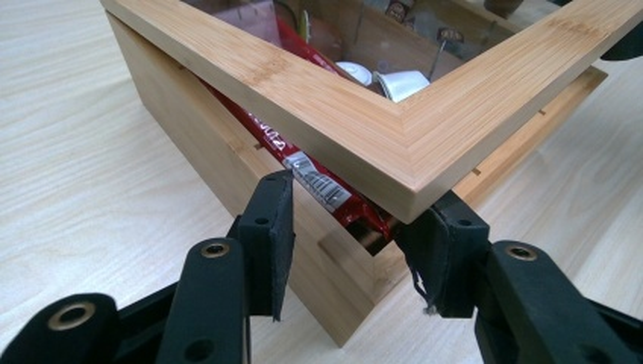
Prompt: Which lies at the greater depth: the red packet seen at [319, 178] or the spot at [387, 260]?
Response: red packet seen at [319, 178]

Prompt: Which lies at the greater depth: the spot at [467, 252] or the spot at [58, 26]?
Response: spot at [58, 26]

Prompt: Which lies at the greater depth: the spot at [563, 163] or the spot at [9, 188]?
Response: spot at [563, 163]

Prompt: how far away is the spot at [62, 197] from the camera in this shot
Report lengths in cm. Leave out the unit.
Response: 20

